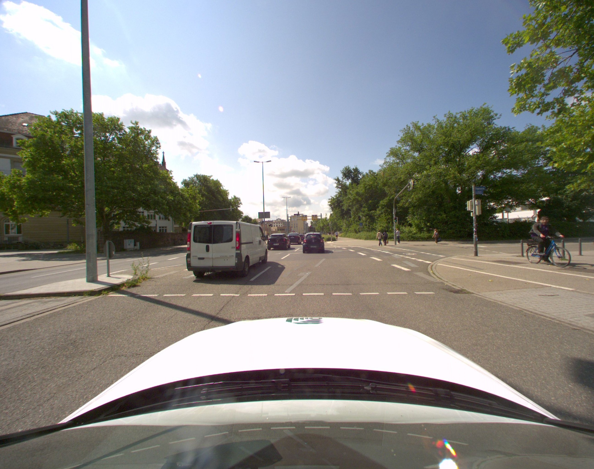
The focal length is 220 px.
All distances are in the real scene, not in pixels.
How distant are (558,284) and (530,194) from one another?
29443 millimetres

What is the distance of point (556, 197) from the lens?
91.0ft

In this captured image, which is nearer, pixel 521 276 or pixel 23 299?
pixel 23 299

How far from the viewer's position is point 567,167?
8.90m

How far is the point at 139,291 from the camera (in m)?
5.94

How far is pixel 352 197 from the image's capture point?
1566 inches

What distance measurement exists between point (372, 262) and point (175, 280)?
830 centimetres

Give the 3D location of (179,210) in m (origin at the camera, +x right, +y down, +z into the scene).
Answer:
(-15.44, -2.82, 28.12)

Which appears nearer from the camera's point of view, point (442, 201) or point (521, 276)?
point (521, 276)

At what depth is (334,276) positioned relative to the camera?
25.1 feet

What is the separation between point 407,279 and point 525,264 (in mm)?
5370

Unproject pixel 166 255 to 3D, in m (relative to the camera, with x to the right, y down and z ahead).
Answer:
(-11.77, 1.95, 19.36)

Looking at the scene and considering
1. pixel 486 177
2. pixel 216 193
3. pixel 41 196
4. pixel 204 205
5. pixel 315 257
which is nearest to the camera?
pixel 315 257

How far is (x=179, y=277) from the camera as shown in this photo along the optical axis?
7.85 metres

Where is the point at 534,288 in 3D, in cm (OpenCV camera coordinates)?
(581, 137, 554)

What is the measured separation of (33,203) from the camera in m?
20.9

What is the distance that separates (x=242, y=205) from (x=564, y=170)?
215ft

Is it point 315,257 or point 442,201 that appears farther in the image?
point 442,201

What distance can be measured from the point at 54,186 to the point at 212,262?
24833 mm

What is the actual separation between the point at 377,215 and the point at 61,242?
49.0 meters

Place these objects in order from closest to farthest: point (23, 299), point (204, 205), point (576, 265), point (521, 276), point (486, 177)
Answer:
point (23, 299)
point (521, 276)
point (576, 265)
point (486, 177)
point (204, 205)

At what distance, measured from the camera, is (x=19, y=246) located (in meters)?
30.8

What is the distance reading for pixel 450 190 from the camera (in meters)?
25.9
